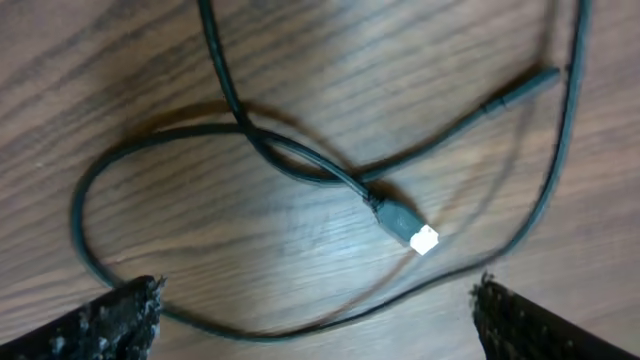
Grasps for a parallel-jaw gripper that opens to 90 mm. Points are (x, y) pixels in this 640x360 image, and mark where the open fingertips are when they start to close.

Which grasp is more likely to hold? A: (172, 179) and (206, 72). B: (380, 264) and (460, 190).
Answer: B

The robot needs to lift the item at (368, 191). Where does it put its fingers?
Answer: [[363, 232], [409, 179]]

